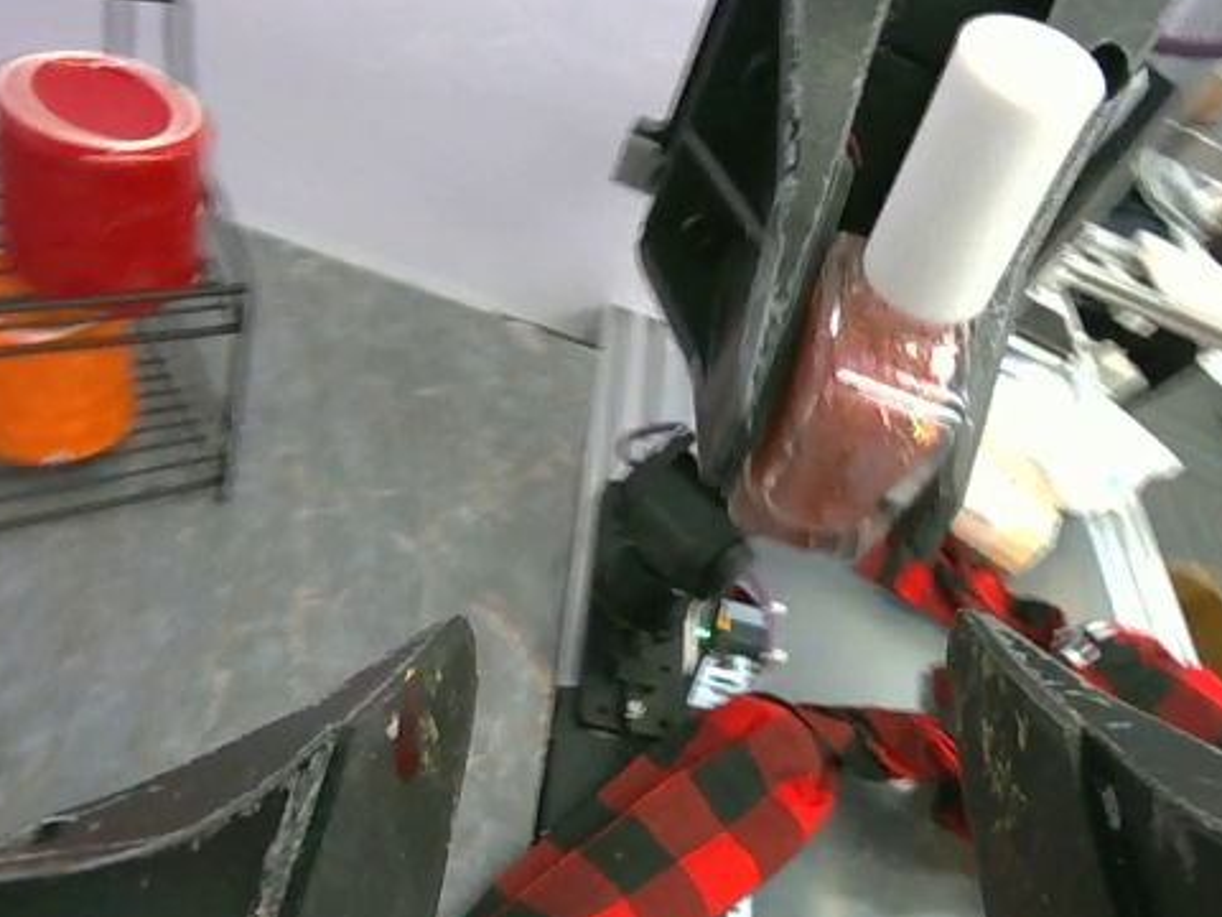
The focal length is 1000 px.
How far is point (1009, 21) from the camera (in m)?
0.103
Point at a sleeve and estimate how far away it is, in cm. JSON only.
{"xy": [658, 854], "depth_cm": 52.3}
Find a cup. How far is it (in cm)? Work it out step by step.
Location: (100, 164)
Edge pixels: (96, 55), (109, 291)
Span in the image = √((109 - 96)² + (291 - 55)²) = 236 px
Real span ≈ 10.5 cm
Depth = focal length × real span / span in the image = 1000 × 10.5 / 236 = 44.5 cm
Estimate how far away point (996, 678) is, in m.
0.123
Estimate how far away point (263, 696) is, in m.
0.533
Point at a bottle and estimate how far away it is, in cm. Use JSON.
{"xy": [851, 393], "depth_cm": 11.9}
